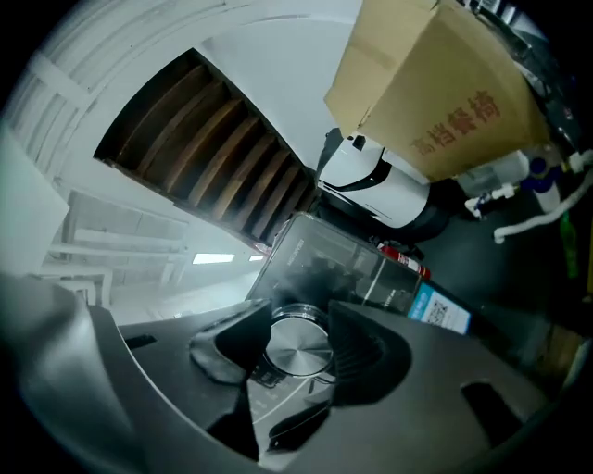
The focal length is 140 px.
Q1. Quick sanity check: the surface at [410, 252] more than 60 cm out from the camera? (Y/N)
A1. Y

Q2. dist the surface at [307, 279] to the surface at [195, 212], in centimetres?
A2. It comes to 141.3 cm.

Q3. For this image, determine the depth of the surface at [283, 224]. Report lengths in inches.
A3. 77.2 in or so.

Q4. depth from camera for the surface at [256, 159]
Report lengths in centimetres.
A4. It's roughly 139.1 cm from the lens.

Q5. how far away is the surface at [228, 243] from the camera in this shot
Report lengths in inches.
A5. About 117.9 in.

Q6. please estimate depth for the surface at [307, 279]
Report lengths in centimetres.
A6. It's roughly 12.1 cm from the lens.

